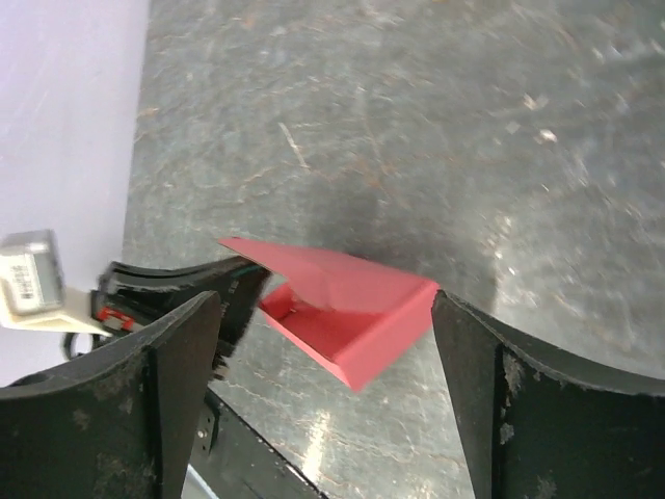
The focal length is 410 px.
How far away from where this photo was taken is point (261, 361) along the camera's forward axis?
444mm

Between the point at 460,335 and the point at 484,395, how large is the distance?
0.066 ft

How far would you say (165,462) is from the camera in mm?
98

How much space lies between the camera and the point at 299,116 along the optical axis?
0.399 m

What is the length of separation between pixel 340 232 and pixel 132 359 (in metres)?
0.290

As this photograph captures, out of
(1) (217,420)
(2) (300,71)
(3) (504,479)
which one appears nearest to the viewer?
(3) (504,479)

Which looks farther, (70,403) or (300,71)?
(300,71)

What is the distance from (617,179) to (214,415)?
470mm

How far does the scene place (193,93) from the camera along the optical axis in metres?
0.526

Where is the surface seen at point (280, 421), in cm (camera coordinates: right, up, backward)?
(-5.3, -18.1, -42.7)

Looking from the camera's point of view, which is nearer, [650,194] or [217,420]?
[650,194]

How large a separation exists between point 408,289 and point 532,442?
0.178 meters

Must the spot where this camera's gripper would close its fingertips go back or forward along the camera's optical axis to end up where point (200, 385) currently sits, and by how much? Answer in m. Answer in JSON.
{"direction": "back", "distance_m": 0.024}

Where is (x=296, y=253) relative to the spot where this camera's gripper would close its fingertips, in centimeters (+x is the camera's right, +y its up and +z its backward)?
(-2.1, 1.6, -13.3)

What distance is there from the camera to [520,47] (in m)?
0.265

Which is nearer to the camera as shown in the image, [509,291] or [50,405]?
[50,405]

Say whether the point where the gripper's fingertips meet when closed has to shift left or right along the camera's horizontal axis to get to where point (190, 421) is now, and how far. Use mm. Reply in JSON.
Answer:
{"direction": "left", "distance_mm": 38}

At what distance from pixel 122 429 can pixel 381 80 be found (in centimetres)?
32.3

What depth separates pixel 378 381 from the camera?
34.4 centimetres

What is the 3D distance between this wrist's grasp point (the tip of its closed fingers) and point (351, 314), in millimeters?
108

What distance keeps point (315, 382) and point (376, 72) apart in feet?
0.938

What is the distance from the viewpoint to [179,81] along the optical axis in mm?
549

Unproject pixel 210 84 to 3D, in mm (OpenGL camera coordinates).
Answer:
(-149, 205, -501)

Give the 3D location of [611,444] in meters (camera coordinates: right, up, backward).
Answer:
(0.040, -0.027, -0.057)

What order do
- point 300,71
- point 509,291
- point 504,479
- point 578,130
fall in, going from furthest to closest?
point 300,71 > point 509,291 > point 578,130 > point 504,479

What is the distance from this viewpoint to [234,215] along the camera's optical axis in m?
0.471

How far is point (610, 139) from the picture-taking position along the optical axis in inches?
9.22
